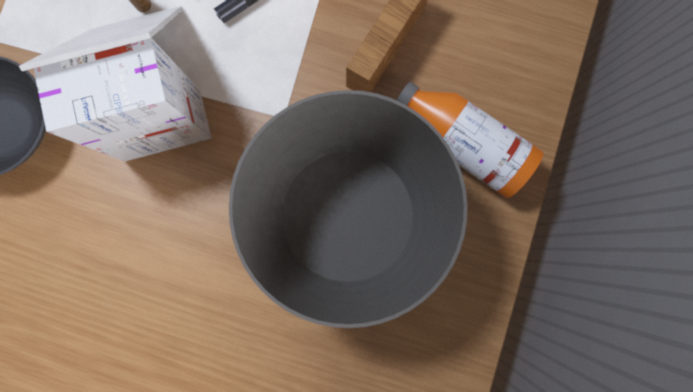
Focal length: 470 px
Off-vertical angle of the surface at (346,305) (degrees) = 12°
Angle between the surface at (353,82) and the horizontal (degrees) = 90°
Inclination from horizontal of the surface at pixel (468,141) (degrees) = 27°
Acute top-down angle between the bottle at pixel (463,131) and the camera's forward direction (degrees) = 55°
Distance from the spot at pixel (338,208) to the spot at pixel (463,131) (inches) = 7 inches
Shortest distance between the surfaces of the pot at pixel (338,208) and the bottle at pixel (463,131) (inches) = 1 inch
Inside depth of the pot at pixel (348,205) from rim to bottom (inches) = 5 inches
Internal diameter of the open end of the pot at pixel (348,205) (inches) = 8 inches
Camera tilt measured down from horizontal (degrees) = 84°
